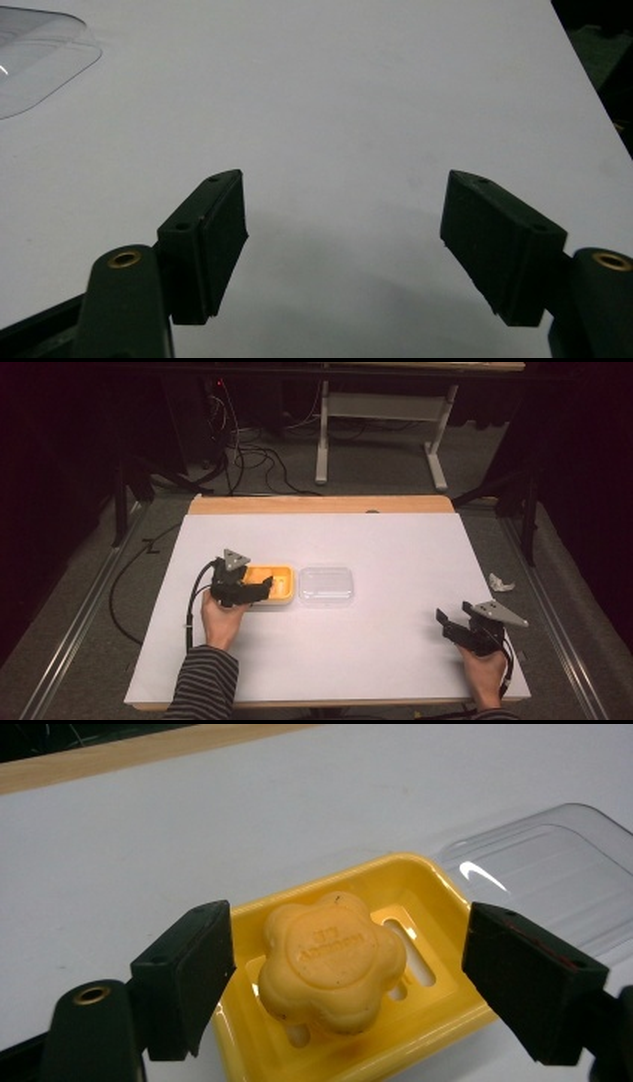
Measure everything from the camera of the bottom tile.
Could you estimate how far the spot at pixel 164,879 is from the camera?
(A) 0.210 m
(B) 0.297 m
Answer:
(A) 0.210 m
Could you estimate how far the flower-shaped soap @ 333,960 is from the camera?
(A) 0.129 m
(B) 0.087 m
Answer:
(A) 0.129 m
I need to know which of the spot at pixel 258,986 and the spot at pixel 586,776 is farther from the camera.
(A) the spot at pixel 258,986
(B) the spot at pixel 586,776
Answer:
(B) the spot at pixel 586,776
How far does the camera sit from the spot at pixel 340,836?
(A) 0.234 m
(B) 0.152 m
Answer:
(A) 0.234 m
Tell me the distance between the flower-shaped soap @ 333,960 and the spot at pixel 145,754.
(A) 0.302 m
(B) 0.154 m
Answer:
(A) 0.302 m
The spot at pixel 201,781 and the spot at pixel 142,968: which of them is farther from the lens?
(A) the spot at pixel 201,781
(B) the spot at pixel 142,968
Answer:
(A) the spot at pixel 201,781
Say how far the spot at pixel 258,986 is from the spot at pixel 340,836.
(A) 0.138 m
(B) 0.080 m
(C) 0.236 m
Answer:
(A) 0.138 m
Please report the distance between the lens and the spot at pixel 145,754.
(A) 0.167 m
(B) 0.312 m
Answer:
(B) 0.312 m
